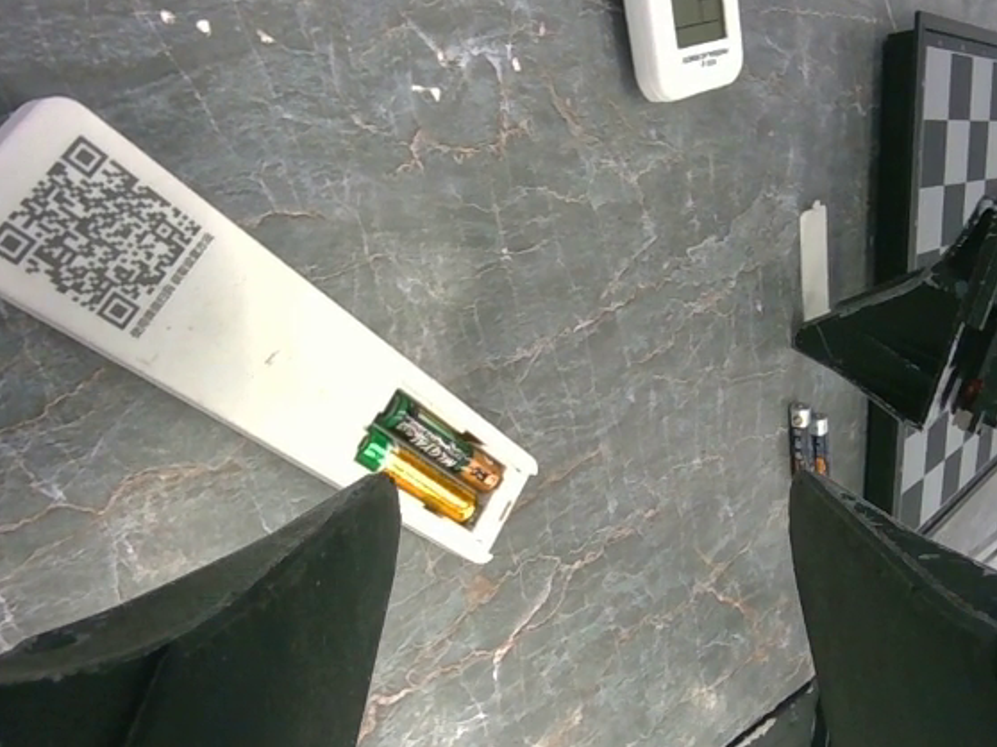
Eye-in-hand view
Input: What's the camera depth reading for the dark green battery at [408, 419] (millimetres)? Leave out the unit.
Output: 200
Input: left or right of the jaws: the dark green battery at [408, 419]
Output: left
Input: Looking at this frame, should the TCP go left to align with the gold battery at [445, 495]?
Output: yes
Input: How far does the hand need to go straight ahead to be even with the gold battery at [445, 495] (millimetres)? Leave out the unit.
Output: 33
